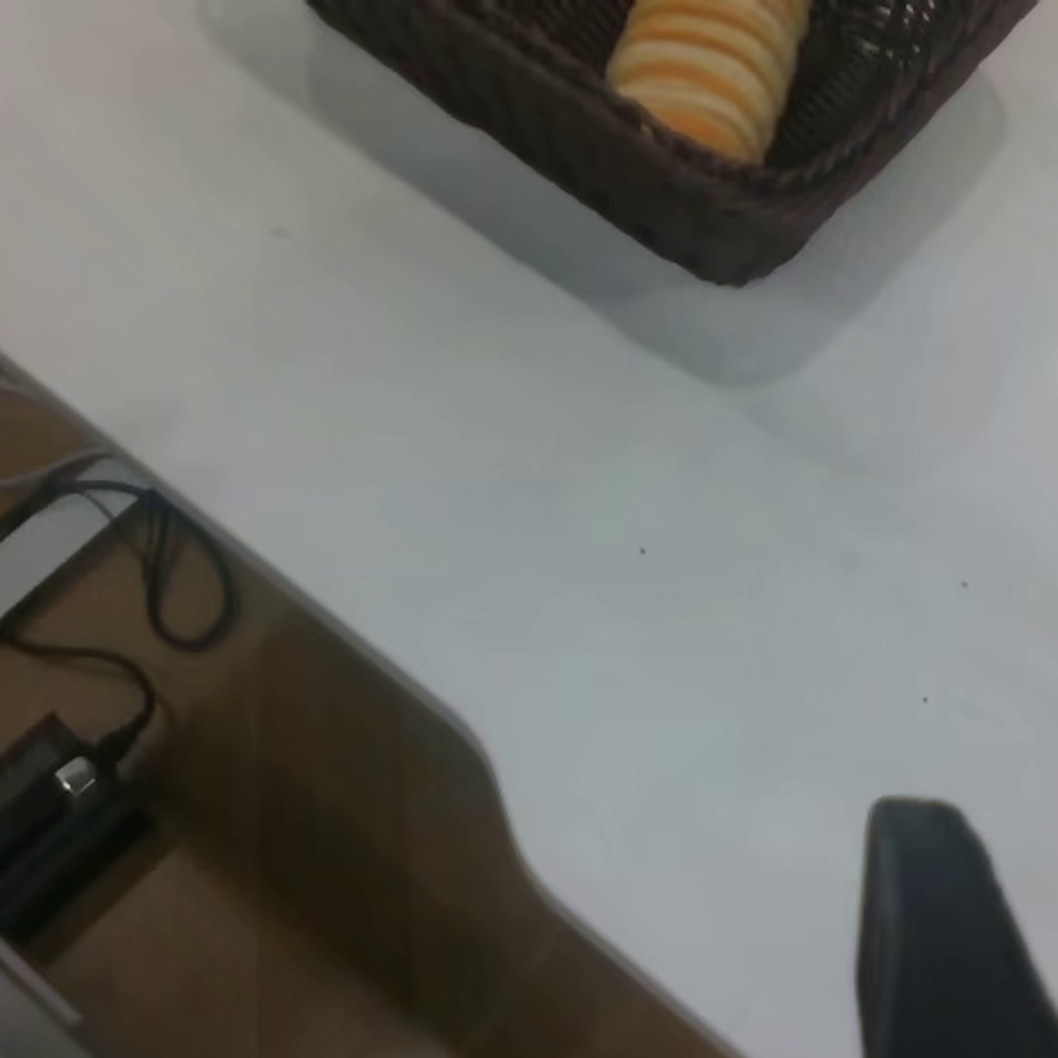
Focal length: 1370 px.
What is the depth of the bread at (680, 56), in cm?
49.5
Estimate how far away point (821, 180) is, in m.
0.42
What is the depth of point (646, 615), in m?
0.45
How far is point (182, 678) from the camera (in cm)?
130.2
